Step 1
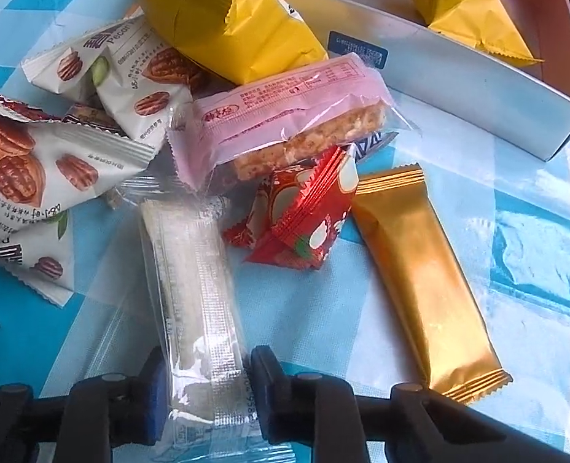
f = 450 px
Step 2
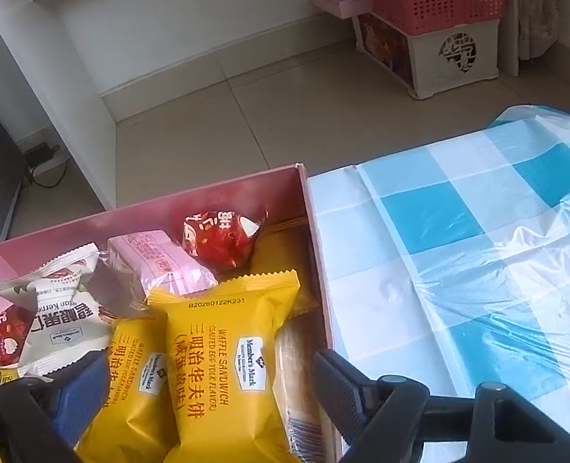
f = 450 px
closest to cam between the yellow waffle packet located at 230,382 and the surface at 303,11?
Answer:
the yellow waffle packet located at 230,382
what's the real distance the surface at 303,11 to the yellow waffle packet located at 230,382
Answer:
118.4 centimeters
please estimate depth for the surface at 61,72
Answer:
82.8 centimeters
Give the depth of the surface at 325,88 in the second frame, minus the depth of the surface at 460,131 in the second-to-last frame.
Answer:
83.3 centimeters
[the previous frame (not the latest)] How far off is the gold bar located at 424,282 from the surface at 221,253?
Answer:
8.2 centimeters
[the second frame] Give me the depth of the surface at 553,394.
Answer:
19.7 centimeters
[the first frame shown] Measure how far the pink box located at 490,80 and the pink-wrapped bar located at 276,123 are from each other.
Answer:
12.1 centimeters
